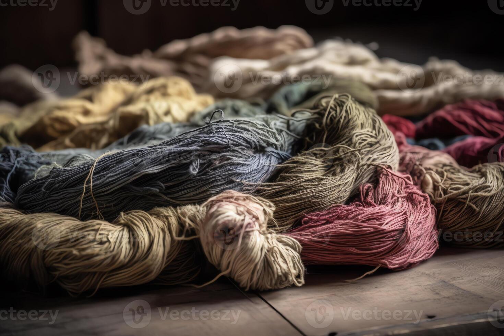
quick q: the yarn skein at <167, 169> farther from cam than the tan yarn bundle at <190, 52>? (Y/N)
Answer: N
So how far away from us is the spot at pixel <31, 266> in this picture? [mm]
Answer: Roughly 703 millimeters.
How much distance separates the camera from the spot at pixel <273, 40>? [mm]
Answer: It's 1214 millimeters away.
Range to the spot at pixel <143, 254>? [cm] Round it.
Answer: It's roughly 70 centimeters from the lens.
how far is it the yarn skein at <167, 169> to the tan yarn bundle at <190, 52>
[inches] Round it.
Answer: About 22 inches, straight-line.
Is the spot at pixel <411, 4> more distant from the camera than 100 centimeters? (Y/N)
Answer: Y
